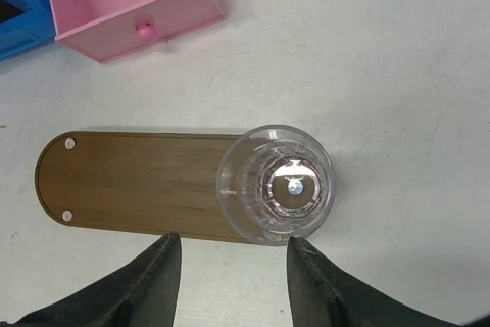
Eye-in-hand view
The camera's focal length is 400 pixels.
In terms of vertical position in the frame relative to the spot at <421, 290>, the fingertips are further up.
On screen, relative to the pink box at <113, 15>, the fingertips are lower.
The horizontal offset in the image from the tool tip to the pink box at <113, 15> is 110 millimetres left.
